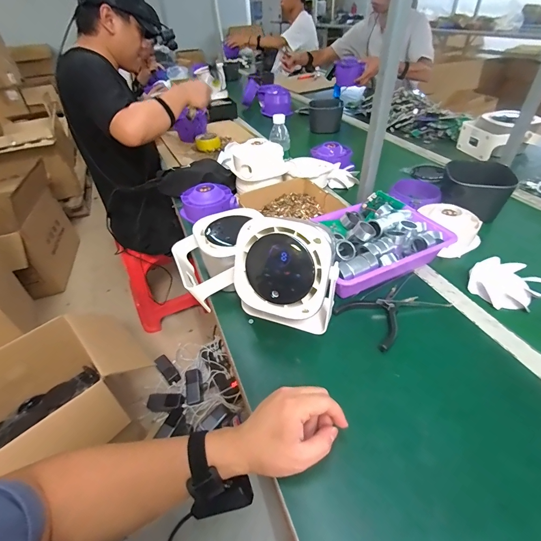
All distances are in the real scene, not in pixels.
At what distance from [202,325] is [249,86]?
129.5 cm

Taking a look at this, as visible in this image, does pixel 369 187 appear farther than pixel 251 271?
Yes

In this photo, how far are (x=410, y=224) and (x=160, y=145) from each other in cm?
107.0

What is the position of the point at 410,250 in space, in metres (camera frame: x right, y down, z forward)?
(0.269, -0.039, 0.589)

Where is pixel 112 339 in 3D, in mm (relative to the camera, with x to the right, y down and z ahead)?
(-585, 255, 1137)

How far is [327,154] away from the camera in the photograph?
1012mm

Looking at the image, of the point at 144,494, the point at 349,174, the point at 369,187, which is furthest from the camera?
the point at 349,174

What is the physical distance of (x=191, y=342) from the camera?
4.984 feet

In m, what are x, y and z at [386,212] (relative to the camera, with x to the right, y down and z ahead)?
(0.238, -0.119, 0.627)

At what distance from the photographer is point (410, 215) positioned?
646 millimetres

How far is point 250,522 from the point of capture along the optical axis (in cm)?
49.0

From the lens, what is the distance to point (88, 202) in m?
2.46

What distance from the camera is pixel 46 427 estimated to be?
2.632ft

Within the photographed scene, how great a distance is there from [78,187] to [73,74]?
5.689ft

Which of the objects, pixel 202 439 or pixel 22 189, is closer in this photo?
pixel 202 439

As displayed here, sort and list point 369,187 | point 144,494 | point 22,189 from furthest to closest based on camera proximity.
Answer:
point 22,189
point 369,187
point 144,494

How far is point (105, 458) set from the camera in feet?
1.12

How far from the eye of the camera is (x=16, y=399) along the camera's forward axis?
1.08 m

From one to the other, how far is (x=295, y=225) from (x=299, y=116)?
131.2 centimetres

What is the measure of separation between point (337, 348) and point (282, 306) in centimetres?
12.4

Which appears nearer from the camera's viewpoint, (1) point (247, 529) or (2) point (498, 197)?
(1) point (247, 529)

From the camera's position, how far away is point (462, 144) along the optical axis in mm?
1055

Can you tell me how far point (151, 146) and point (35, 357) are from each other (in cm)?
86.0
